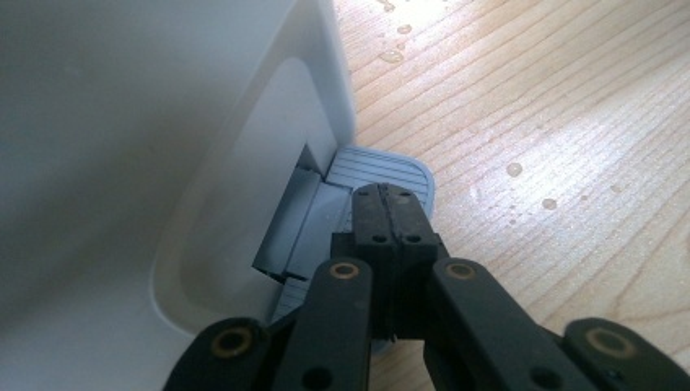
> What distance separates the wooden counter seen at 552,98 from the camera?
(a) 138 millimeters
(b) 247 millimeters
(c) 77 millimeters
(a) 138 millimeters
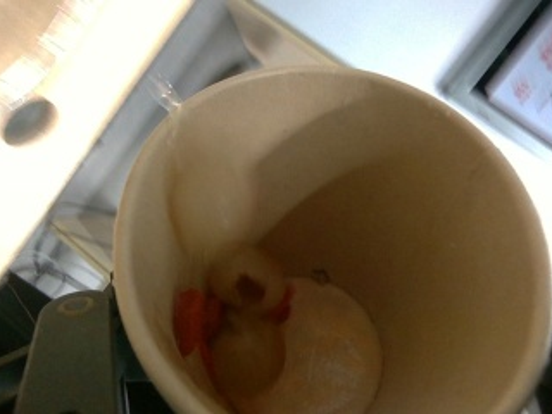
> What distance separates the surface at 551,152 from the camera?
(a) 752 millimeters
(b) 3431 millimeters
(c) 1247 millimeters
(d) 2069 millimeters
(c) 1247 millimeters
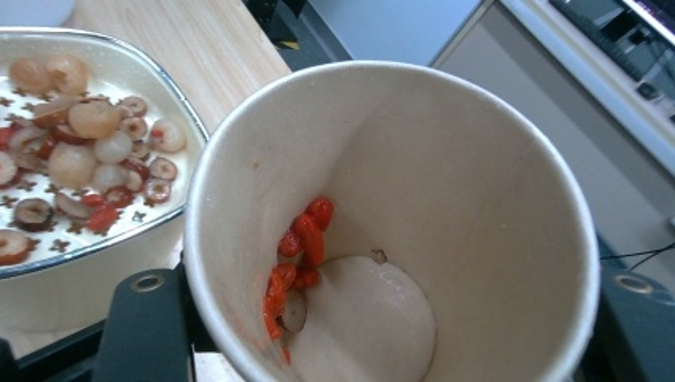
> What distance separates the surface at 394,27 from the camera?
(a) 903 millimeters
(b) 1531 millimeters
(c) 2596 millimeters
(b) 1531 millimeters
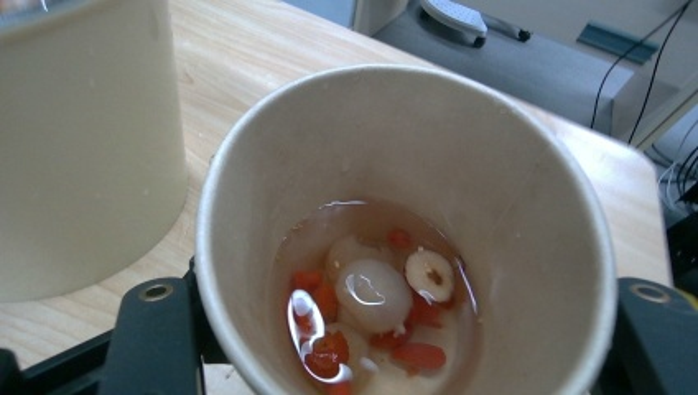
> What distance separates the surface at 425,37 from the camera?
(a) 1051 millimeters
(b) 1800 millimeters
(b) 1800 millimeters
